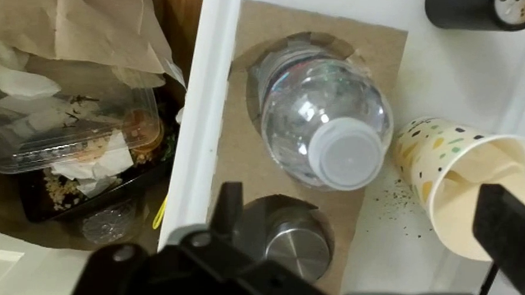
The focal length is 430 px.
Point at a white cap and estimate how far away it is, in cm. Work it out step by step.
Pixel: (347, 152)
Edge pixels: (313, 170), (379, 137)
Span in pixels = √((379 - 313)² + (170 - 137)²) = 74 px
Physical span ≈ 2.8 cm
Distance = focal length × physical span / span in pixels = 430 × 2.8 / 74 = 16.3 cm
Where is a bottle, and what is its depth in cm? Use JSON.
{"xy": [326, 126], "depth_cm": 17.3}
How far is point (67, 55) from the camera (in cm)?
44.2
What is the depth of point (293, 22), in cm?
26.9
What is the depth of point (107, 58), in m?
0.465
